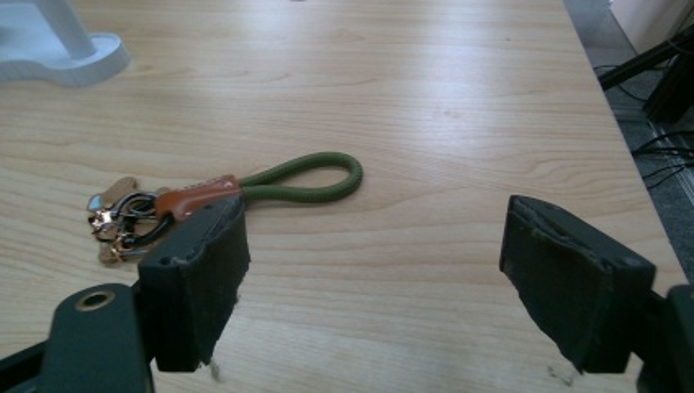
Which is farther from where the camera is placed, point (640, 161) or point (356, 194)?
point (640, 161)

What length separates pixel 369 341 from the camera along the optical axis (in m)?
0.14

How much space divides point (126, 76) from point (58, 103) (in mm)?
51

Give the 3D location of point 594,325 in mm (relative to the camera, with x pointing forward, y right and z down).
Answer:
(65, 46, 24)

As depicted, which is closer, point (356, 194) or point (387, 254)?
point (387, 254)

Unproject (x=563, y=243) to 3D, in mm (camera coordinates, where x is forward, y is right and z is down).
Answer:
(72, 44, 10)

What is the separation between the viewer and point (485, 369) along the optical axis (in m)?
0.13

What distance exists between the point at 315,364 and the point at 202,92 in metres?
0.21

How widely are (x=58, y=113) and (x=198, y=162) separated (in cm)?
13.2

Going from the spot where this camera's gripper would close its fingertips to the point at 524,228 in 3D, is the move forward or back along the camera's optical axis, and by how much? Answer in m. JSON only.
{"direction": "back", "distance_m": 0.029}

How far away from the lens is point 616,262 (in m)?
0.06

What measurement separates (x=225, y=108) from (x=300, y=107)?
0.171 ft

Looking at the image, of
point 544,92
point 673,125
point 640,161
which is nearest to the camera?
point 544,92

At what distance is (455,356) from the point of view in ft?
0.43

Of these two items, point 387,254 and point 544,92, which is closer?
point 387,254

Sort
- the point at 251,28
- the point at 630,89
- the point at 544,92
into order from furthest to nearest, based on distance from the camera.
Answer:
the point at 630,89 > the point at 251,28 > the point at 544,92

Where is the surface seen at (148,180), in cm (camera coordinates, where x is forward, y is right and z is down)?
(20.1, -11.2, -0.9)

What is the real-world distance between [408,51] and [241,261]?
240 millimetres

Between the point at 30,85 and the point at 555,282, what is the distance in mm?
374

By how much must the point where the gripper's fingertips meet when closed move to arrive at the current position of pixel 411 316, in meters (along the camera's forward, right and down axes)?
(0.028, 0.017, 0.041)

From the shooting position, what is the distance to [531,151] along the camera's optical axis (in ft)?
0.65

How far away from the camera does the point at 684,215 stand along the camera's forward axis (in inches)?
36.73

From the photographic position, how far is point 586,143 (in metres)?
0.20

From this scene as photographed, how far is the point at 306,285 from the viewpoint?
0.15 m

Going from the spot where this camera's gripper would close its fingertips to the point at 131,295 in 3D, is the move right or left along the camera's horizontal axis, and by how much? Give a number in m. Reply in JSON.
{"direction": "left", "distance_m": 0.047}

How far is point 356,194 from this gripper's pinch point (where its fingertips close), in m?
0.07

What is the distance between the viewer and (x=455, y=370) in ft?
0.42
